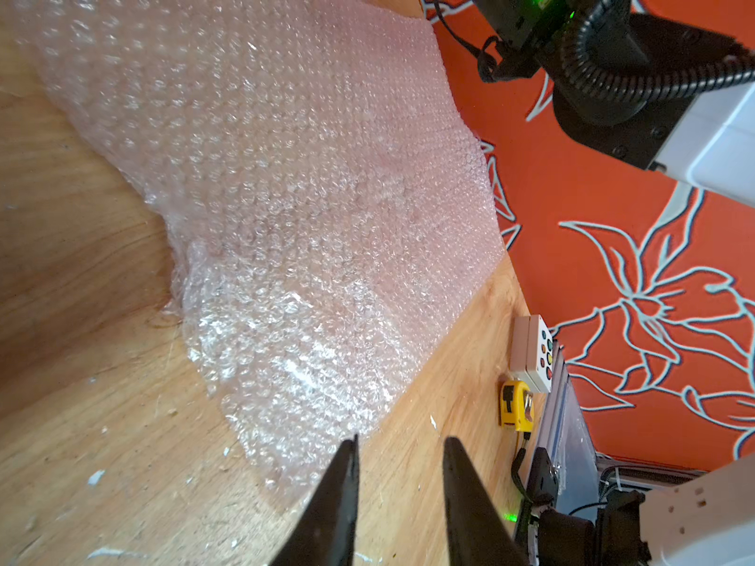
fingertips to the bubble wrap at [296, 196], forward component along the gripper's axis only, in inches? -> Approximately 5.8 in.
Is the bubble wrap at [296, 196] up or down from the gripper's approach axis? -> Up.
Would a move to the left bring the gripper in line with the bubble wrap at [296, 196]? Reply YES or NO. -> YES.
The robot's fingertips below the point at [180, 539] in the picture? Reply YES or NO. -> NO.
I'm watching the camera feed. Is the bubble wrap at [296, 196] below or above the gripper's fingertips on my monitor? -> Above.
